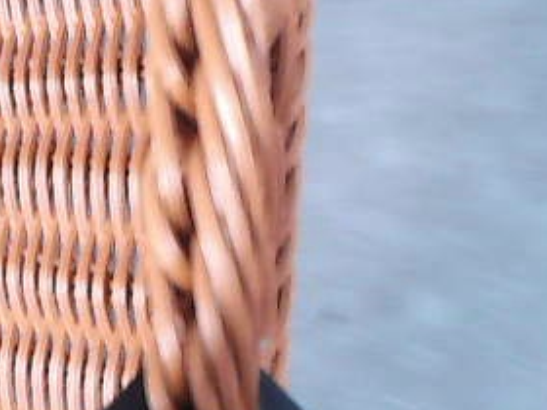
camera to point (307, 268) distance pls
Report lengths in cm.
30.7
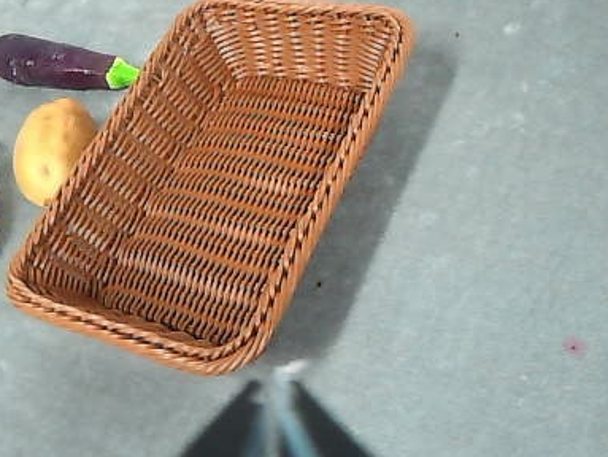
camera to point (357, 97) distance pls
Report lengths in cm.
54.8
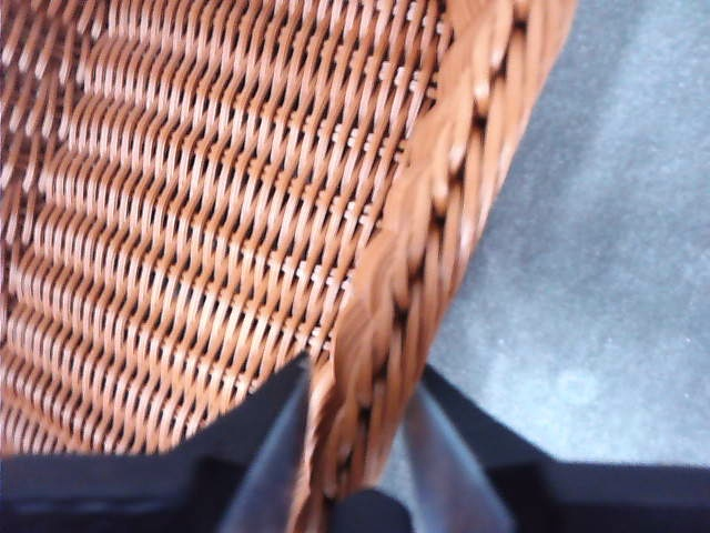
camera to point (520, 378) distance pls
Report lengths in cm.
15.7
